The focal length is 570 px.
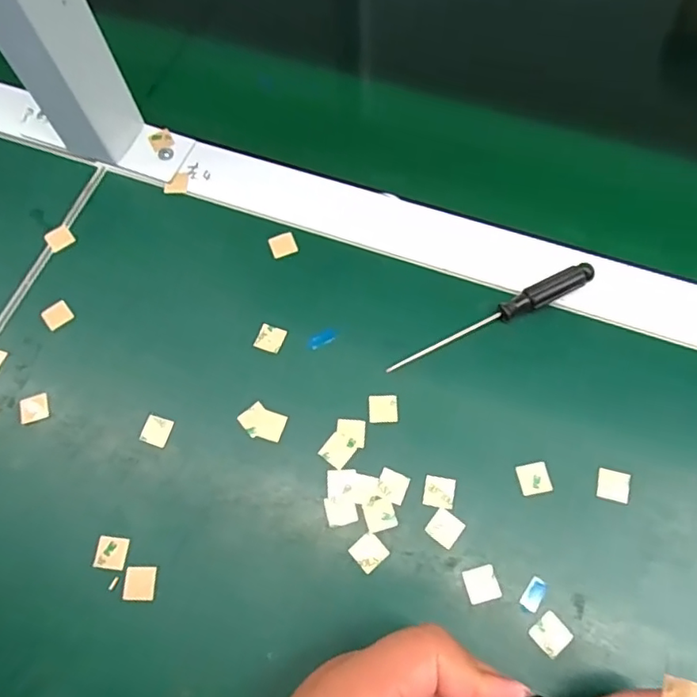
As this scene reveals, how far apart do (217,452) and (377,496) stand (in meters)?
0.090

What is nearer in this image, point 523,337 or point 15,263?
point 523,337

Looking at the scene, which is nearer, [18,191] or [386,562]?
[386,562]

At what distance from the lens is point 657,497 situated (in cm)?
29.4

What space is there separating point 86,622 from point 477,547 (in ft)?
0.650

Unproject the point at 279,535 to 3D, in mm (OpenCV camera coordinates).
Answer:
(-36, 97, 295)

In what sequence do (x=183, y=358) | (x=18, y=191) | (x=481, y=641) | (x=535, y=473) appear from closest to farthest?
1. (x=481, y=641)
2. (x=535, y=473)
3. (x=183, y=358)
4. (x=18, y=191)

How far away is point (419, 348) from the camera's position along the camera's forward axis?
332 mm

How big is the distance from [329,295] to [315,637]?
0.186 meters

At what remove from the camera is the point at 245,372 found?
328 mm

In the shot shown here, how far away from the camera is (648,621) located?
0.271 m

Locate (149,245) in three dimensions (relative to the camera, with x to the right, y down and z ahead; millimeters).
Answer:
(-129, -67, 367)

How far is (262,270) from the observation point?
14.00 inches

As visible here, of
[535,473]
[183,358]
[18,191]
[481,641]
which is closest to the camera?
[481,641]

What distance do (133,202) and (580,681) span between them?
0.372 meters

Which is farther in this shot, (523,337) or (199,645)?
(523,337)

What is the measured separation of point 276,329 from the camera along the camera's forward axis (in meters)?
0.339

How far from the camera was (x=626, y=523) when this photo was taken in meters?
0.290

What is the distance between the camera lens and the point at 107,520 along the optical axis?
0.984ft

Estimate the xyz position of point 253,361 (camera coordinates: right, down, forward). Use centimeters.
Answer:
(-5.6, 0.8, 33.1)

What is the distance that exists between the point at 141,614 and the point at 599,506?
239 millimetres

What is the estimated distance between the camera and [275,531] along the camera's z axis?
0.968ft

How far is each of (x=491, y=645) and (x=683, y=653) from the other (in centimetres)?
8.8
